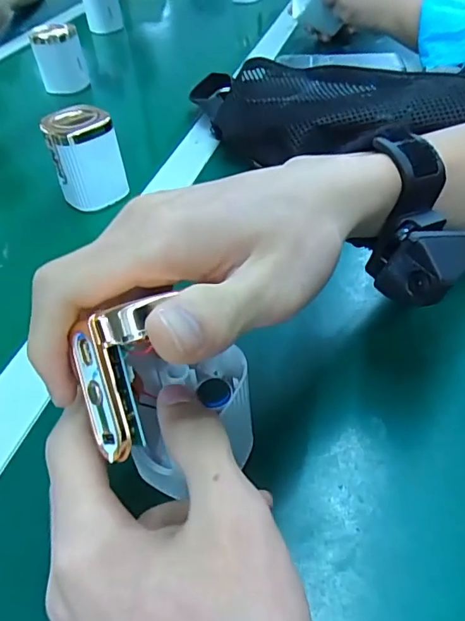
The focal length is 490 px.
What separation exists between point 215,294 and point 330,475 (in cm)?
13.5

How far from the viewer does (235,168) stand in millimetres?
461

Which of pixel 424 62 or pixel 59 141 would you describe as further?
pixel 424 62

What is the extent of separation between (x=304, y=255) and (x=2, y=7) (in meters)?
0.991

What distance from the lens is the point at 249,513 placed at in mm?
156

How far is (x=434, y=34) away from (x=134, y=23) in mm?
762

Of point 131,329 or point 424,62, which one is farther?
point 424,62

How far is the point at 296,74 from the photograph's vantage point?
0.460 metres

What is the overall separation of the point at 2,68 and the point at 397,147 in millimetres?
818

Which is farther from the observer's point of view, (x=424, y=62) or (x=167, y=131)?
(x=167, y=131)

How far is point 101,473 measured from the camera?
16.9 cm

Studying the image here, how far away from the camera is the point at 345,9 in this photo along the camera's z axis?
589 mm

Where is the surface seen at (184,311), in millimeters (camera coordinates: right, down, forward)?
(-14, 0, 141)

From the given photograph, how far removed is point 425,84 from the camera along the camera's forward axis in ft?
1.286

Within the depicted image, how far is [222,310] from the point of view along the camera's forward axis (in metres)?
0.150

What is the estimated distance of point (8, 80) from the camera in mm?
834

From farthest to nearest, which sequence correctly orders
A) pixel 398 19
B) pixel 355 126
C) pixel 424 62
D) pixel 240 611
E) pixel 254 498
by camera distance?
pixel 398 19
pixel 424 62
pixel 355 126
pixel 254 498
pixel 240 611

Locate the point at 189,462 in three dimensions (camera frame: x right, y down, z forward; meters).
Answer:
(-0.015, 0.051, 0.163)

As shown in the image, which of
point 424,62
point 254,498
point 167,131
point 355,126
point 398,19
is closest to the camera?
point 254,498

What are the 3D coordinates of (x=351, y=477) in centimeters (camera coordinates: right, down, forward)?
(5.9, 8.3, 24.0)

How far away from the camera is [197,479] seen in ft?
0.524

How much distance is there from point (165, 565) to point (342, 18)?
666mm

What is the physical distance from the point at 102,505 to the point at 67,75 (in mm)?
636
